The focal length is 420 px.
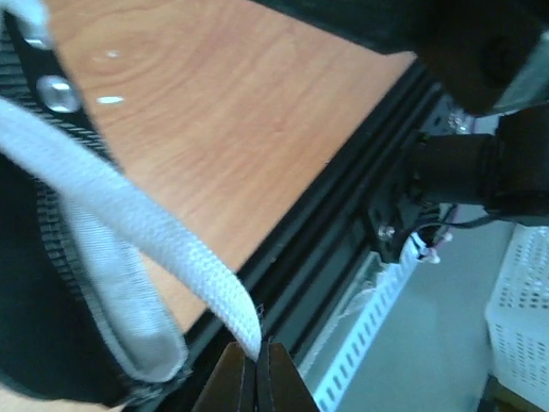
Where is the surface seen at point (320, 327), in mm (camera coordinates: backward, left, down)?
(-310, -34, 90)

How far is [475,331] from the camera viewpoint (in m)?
0.608

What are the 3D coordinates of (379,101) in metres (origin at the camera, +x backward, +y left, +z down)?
(-0.358, -0.088, -0.088)

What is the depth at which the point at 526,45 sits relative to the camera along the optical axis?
63 mm

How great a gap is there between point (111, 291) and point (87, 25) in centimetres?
11.1

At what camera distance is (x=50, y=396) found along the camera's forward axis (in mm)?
134

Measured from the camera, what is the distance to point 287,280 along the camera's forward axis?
280 mm

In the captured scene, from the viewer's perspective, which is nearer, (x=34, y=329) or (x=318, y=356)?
(x=34, y=329)

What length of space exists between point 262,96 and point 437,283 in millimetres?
340

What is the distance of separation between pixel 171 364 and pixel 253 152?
147mm

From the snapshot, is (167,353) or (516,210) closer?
(167,353)

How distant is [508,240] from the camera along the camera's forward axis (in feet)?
2.333

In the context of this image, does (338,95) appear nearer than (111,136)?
No

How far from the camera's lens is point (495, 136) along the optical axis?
0.343 metres

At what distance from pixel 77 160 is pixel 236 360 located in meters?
0.051

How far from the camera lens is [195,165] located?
215 mm

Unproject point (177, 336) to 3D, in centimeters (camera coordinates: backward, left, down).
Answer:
(-13.0, 3.1, 4.2)

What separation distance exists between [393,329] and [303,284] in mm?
158

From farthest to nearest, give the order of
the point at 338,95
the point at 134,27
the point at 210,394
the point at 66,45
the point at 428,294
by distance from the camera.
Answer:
1. the point at 428,294
2. the point at 338,95
3. the point at 134,27
4. the point at 66,45
5. the point at 210,394

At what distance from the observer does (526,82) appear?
0.067 metres

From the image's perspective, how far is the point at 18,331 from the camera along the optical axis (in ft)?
0.409

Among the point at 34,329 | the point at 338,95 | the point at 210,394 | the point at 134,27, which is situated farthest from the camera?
the point at 338,95

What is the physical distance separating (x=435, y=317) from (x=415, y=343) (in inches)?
2.25
